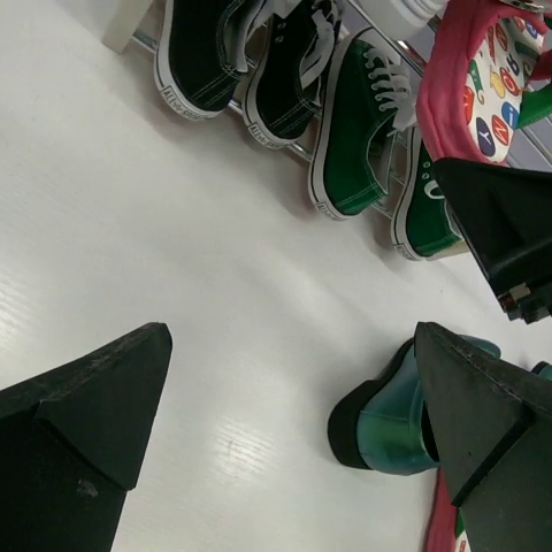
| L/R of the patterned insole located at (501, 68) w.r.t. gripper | right |
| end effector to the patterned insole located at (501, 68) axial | 265 mm |
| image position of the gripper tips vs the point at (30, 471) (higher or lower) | higher |
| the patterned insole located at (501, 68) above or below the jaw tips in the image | above |
